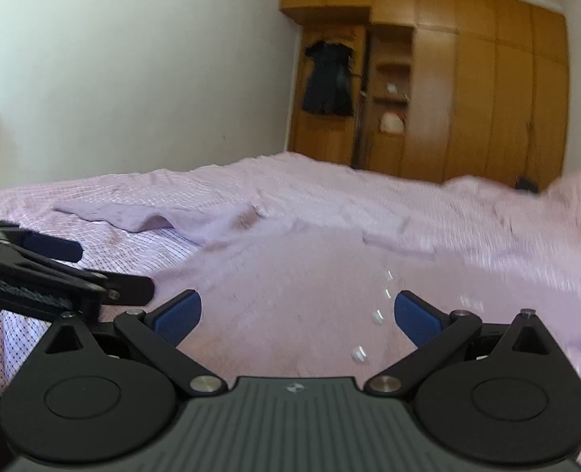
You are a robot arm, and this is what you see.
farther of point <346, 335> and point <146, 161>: point <146, 161>
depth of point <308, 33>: 148.3 inches
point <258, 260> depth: 15.9 inches
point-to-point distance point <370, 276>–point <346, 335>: 5.6 inches
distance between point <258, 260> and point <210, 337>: 6.9 inches
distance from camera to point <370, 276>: 15.5 inches
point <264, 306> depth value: 11.6 inches
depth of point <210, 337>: 9.3 inches
